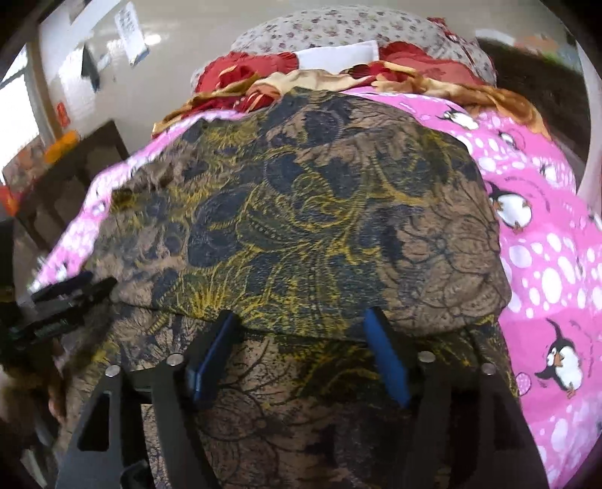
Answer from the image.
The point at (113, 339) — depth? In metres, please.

0.128m.

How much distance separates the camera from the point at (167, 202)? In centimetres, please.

21.2cm.

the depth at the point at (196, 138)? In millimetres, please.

248mm.

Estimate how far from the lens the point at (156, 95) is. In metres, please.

0.979m.

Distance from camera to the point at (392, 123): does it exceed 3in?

Yes.

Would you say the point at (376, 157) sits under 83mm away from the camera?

No.

